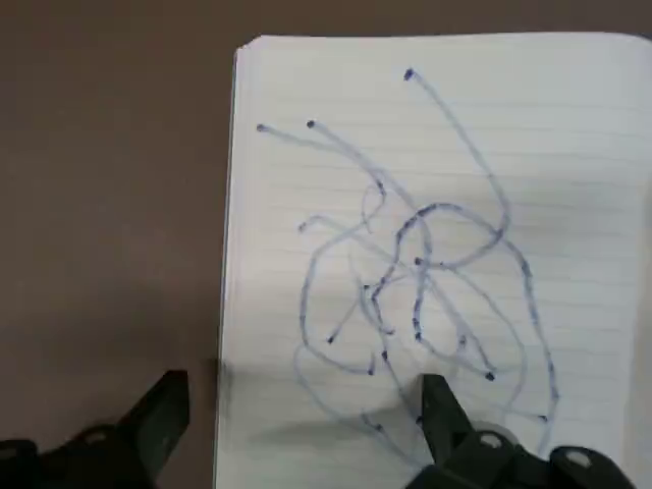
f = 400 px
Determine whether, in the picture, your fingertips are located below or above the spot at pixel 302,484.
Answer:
above
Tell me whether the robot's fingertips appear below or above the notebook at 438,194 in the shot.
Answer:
below
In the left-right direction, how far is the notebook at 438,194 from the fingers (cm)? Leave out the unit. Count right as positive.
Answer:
4.7
